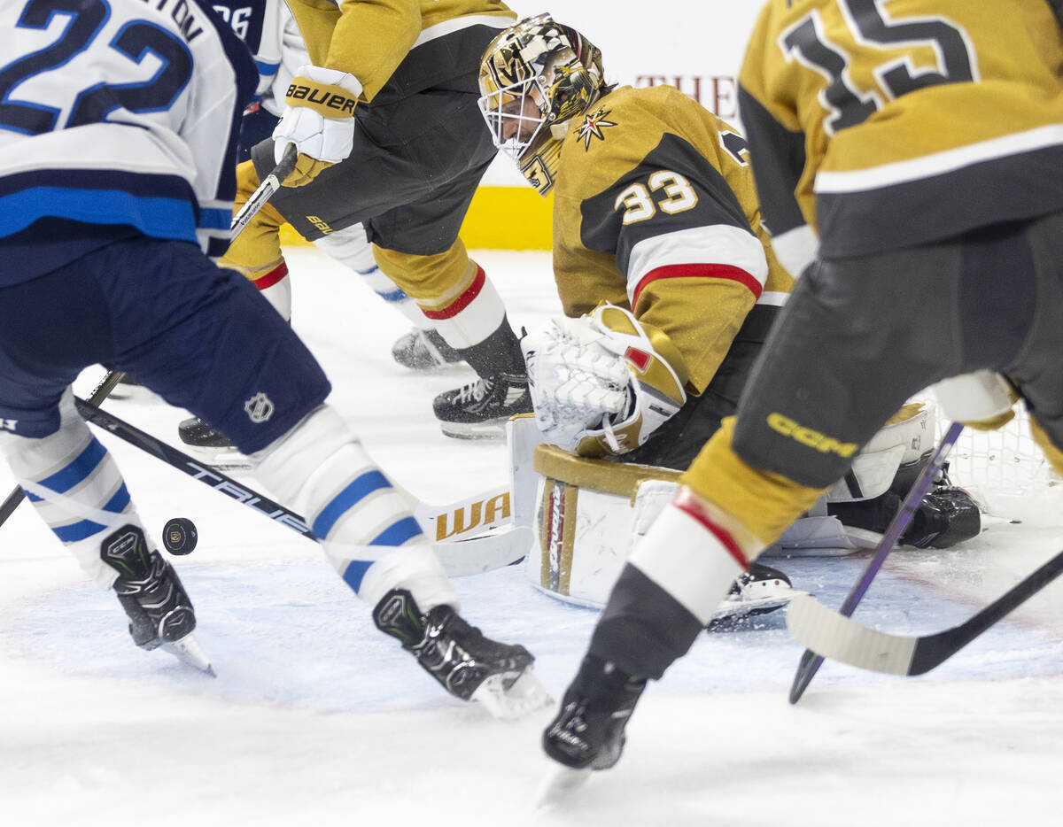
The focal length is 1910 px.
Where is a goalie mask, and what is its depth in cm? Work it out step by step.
Location: (537, 90)
Edge pixels: (528, 181), (549, 16)
Apparent size = sqrt((549 - 528)^2 + (181 - 16)^2) = 166 px
Physical size: about 35.4 cm
Depth = focal length * physical size / apparent size = 1910 * 35.4 / 166 = 407.3 cm
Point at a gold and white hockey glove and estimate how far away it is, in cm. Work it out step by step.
Location: (601, 381)
Edge pixels: (530, 372), (685, 391)
Apparent size = sqrt((685 - 530)^2 + (391 - 372)^2) = 156 px
Physical size: about 29.4 cm
Depth = focal length * physical size / apparent size = 1910 * 29.4 / 156 = 360.0 cm
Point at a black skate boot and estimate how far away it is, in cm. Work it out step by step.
Location: (462, 655)
Edge pixels: (377, 604), (543, 704)
Apparent size = sqrt((543 - 377)^2 + (704 - 604)^2) = 194 px
Physical size: about 30.4 cm
Depth = focal length * physical size / apparent size = 1910 * 30.4 / 194 = 299.3 cm
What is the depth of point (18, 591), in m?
3.89
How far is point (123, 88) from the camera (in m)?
3.00
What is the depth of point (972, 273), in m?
2.61
